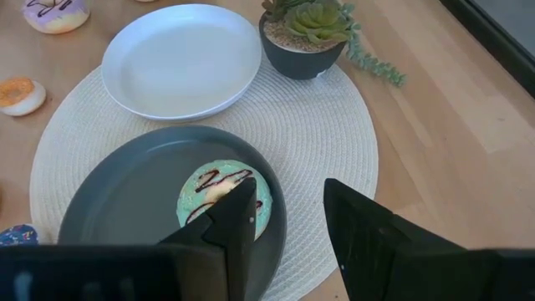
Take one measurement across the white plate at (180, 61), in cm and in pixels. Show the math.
Real span: about 19.3 cm
Edges: (103, 62), (260, 62)
Apparent span = 260 - 103 = 157 px
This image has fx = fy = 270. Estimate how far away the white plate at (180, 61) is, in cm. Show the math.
Depth = focal length * real span / apparent span = 270 * 19.3 / 157 = 33.2 cm
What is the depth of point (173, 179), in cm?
27.2
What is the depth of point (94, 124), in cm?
30.9
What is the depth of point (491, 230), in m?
0.256
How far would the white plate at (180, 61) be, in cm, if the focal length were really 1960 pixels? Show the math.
Depth = focal length * real span / apparent span = 1960 * 19.3 / 157 = 240.9 cm
